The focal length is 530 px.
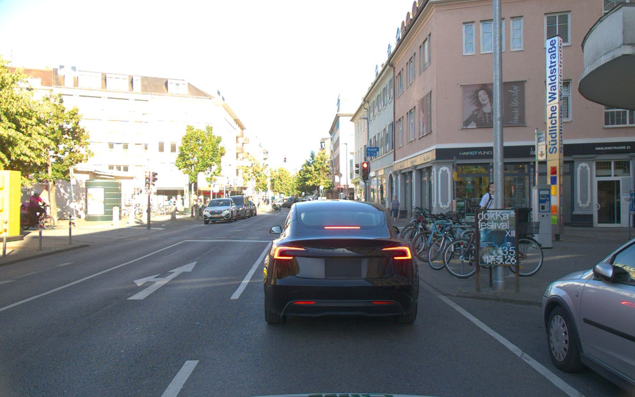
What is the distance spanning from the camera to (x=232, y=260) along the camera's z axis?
42.3 feet

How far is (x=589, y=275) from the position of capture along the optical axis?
15.0ft

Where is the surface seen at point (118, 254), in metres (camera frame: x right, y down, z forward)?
(-5.87, 1.62, 15.37)

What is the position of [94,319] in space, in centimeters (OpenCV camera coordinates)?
(-291, 150, 679)

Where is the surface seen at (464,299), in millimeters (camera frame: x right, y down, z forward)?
(2099, 1471, 7915)

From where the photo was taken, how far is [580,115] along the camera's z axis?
25298 mm

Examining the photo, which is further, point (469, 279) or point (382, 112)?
point (382, 112)

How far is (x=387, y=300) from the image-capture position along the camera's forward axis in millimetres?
5700

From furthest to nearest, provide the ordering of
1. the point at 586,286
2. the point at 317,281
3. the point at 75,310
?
the point at 75,310 > the point at 317,281 > the point at 586,286

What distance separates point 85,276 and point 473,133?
2073 centimetres

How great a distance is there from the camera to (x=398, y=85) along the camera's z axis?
38.6 metres

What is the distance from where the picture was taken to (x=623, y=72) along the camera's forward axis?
33.5 ft

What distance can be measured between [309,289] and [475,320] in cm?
229

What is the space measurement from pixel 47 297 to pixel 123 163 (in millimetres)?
75179

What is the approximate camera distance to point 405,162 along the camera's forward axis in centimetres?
3543

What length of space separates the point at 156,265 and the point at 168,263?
1.46 ft

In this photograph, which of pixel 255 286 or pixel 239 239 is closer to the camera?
pixel 255 286

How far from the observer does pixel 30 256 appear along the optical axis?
15144 mm

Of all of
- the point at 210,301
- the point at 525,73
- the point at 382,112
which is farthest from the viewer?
the point at 382,112

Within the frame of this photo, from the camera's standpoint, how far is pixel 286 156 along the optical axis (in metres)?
64.7

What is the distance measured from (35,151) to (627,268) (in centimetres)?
2269

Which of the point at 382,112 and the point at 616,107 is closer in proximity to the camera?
the point at 616,107

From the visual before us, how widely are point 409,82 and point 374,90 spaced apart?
1458 cm
